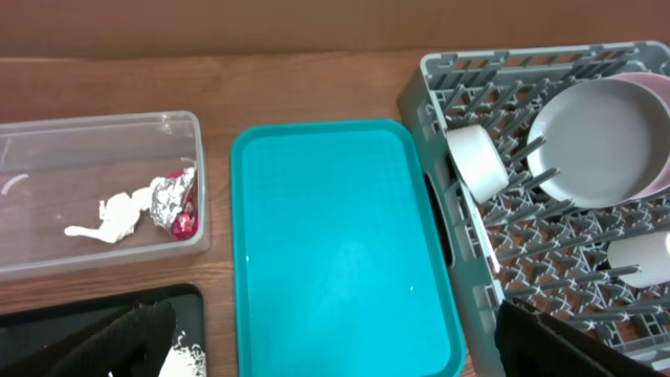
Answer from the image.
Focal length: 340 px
the white cup @ column 479, row 167 grip opening (metres): 0.054
object length the white cup @ column 479, row 167 (metres): 0.105
real distance the white cup @ column 479, row 167 to the dishwasher rack @ column 487, row 88 (metres): 0.175
